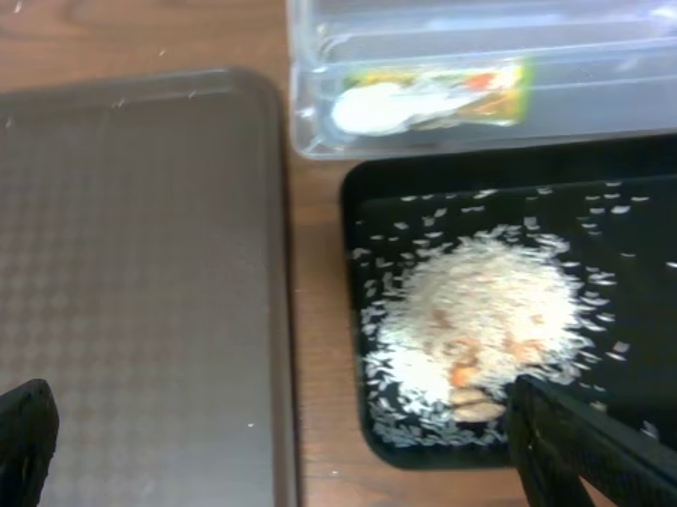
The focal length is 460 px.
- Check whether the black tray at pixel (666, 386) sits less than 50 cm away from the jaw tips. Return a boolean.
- True
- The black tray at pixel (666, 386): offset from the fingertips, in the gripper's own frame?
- 23.4 cm to the right, then 11.5 cm down, then 14.2 cm forward
